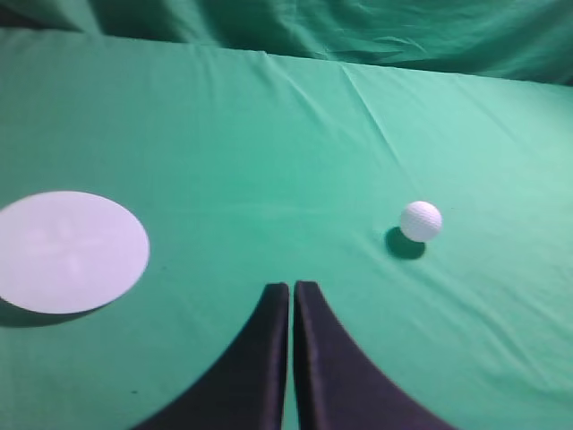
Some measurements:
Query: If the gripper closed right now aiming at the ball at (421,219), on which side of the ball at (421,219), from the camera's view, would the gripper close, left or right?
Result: left
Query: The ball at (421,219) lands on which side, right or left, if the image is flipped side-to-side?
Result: left
